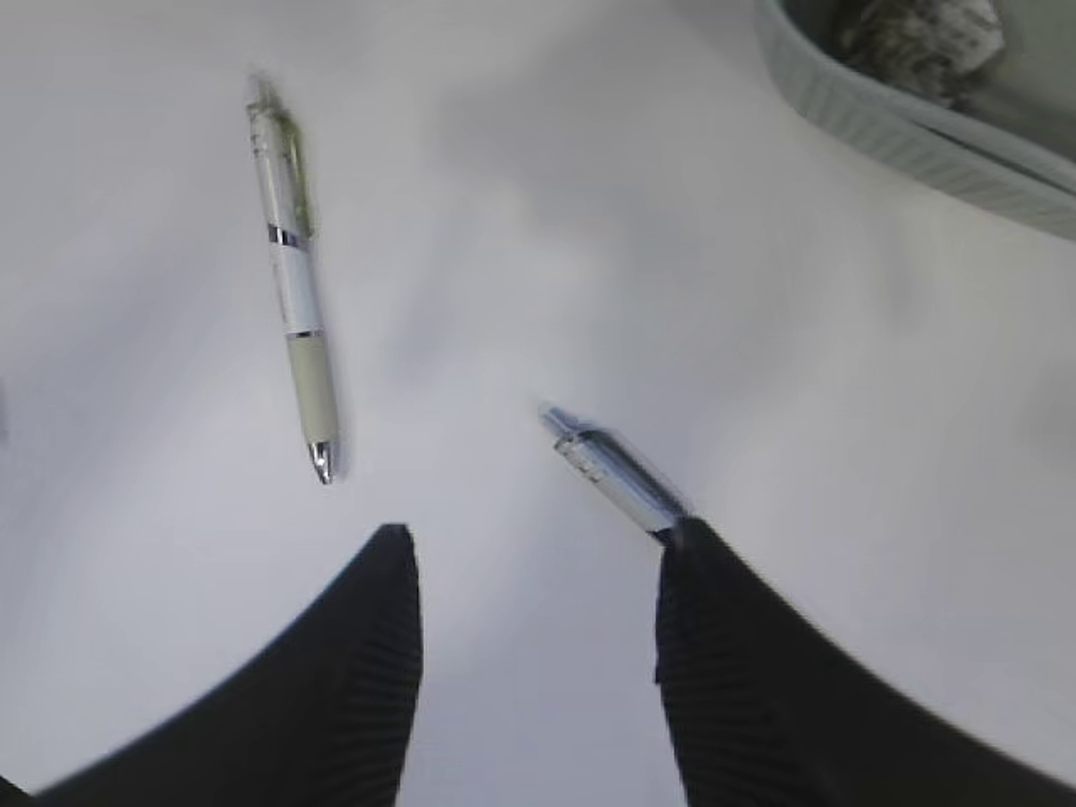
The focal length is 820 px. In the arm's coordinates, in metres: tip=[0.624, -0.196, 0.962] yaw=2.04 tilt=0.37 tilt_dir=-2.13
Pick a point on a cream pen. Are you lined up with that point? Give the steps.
Cream pen: pixel (290, 278)
Going straight down, the gripper lands at: (618, 388)
Gap right in the picture ≈ -0.117 m
Gap up in the picture ≈ 0.038 m
Picture right, in the arm's axes = (cos(yaw), sin(yaw)) = (cos(2.04), sin(2.04)) = (-0.452, 0.892)
Picture up, in the arm's axes = (-sin(yaw), cos(yaw)) = (-0.892, -0.452)
Move = gap right · picture right + gap up · picture up = -0.117 · (-0.452, 0.892) + 0.038 · (-0.892, -0.452) = (0.019, -0.122) m
Goal = tip + move = (0.624, -0.196) + (0.019, -0.122) = (0.643, -0.318) m
Length of the move = √(0.019² + (-0.122)²) = 0.123 m
Lined up (within 0.02 m)? 0.123 ≥ 0.02, so no
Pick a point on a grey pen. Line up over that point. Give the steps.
Grey pen: pixel (614, 476)
Going straight down, the gripper lands at: (618, 388)
Gap right in the picture ≈ 0.000 m
Gap up in the picture ≈ -0.029 m
Picture right, in the arm's axes = (cos(yaw), sin(yaw)) = (cos(2.04), sin(2.04)) = (-0.452, 0.892)
Picture up, in the arm's axes = (-sin(yaw), cos(yaw)) = (-0.892, -0.452)
Move = gap right · picture right + gap up · picture up = 0.000 · (-0.452, 0.892) + (-0.029) · (-0.892, -0.452) = (0.026, 0.013) m
Goal = tip + move = (0.624, -0.196) + (0.026, 0.013) = (0.650, -0.183) m
Length of the move = √(0.026² + 0.013²) = 0.029 m
Lined up before moving (within 0.02 m)? 0.029 ≥ 0.02, so no
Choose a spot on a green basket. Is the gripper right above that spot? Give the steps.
Green basket: pixel (908, 126)
Going straight down, the gripper lands at: (618, 388)
Gap right in the picture ≈ 0.072 m
Gap up in the picture ≈ 0.072 m
Picture right, in the arm's axes = (cos(yaw), sin(yaw)) = (cos(2.04), sin(2.04)) = (-0.452, 0.892)
Picture up, in the arm's axes = (-sin(yaw), cos(yaw)) = (-0.892, -0.452)
Move = gap right · picture right + gap up · picture up = 0.072 · (-0.452, 0.892) + 0.072 · (-0.892, -0.452) = (-0.097, 0.032) m
Goal = tip + move = (0.624, -0.196) + (-0.097, 0.032) = (0.527, -0.164) m
Length of the move = √((-0.097)² + 0.032²) = 0.102 m
Lined up (within 0.02 m)? 0.102 ≥ 0.02, so no
